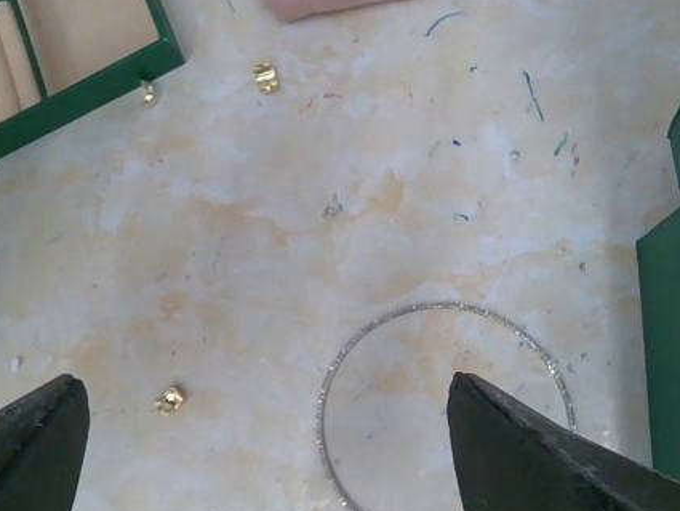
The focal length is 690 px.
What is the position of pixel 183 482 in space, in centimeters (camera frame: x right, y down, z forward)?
(-7.2, 10.3, 30.5)

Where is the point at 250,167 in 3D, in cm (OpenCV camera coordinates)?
(-4.3, -4.2, 32.9)

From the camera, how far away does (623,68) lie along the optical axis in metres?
0.314

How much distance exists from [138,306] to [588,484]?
0.268m

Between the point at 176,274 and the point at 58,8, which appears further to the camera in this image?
the point at 58,8

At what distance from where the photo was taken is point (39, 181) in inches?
13.53

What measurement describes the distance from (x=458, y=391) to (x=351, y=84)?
8.45 inches

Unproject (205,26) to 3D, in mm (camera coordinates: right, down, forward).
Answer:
(-68, -114, 346)

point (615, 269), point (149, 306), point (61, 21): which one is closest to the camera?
point (615, 269)

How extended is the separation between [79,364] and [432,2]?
0.239m

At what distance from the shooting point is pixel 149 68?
337mm

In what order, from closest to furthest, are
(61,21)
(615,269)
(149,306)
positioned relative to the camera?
(615,269) < (149,306) < (61,21)

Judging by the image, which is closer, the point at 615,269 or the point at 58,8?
the point at 615,269

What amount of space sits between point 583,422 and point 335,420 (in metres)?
0.103

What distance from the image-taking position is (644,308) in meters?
0.289

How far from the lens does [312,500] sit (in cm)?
29.6

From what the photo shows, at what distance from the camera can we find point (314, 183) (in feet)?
1.061

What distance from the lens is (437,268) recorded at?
30.8 centimetres

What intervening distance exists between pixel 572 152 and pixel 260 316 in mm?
154

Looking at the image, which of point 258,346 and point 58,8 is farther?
point 58,8

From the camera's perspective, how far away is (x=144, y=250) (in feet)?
1.079

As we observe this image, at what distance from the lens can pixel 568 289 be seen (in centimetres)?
29.9
